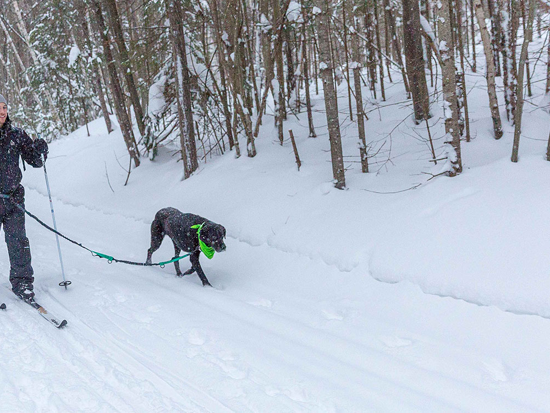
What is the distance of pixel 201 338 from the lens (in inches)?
152

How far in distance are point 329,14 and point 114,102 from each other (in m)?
5.16

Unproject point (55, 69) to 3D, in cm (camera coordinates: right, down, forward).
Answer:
(-731, -457, 1569)

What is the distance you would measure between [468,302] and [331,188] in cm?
280

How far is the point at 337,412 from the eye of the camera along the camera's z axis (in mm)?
2979

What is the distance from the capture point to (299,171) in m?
7.46

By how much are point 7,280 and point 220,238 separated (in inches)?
94.0

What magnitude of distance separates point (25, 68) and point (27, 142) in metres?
18.3

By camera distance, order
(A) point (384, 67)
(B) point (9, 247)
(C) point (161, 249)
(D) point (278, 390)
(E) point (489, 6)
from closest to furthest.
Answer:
(D) point (278, 390) < (B) point (9, 247) < (C) point (161, 249) < (E) point (489, 6) < (A) point (384, 67)

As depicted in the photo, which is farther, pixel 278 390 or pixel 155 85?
pixel 155 85

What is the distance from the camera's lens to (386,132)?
827 centimetres

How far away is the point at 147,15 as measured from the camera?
8792 mm

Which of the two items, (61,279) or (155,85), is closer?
(61,279)

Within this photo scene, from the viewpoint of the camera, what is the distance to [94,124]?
1765cm

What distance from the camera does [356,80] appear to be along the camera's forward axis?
6.86 meters

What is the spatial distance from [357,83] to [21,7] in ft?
55.9

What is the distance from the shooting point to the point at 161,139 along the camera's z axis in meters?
10.0

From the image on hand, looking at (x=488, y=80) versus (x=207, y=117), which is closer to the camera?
(x=488, y=80)

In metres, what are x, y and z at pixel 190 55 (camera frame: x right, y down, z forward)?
(-1.50, -2.66, 8.66)

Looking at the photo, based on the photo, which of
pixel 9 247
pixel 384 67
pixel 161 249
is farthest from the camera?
pixel 384 67

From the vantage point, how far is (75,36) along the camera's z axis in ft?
47.3

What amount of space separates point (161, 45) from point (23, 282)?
5.71 metres

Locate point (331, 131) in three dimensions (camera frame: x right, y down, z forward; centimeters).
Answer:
(68, -94, 649)
